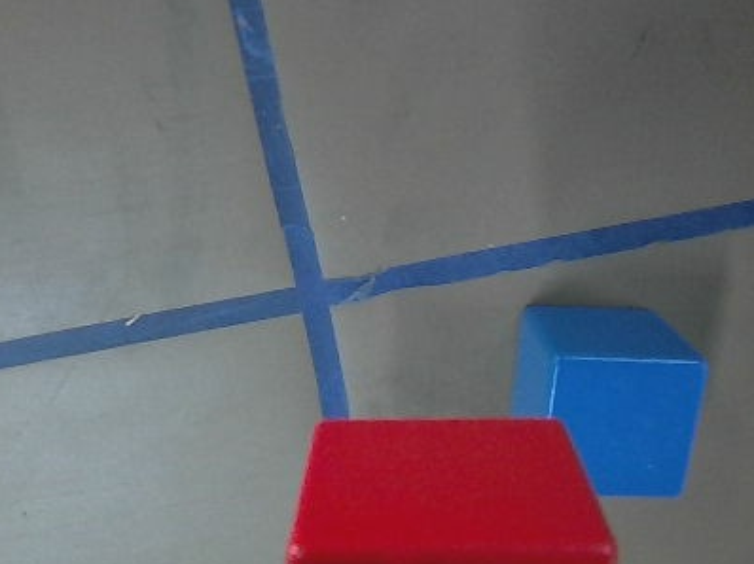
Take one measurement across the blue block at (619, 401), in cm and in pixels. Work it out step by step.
Real size ≈ 6.4 cm
Edge pixels: (513, 390), (700, 410)
Size in pixels = √((700 - 513)² + (410 - 390)²) = 188 px
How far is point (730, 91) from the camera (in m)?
0.294
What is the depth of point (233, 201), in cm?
29.9
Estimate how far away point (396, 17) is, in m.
0.282
